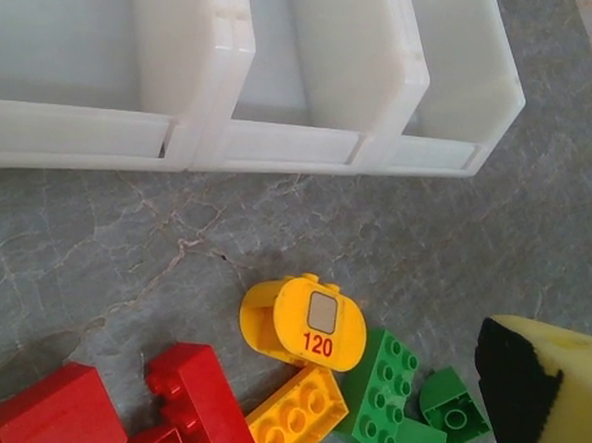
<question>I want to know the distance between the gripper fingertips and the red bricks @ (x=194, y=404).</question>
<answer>Around 133 millimetres</answer>
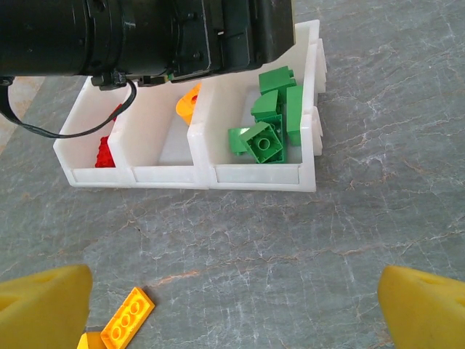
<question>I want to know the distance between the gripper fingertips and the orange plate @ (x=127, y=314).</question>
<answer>Around 277 millimetres</answer>
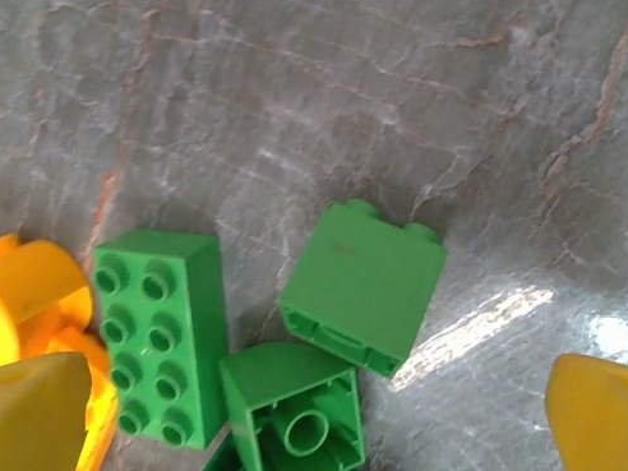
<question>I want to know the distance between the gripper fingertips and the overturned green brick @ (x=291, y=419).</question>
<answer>Around 49 millimetres</answer>
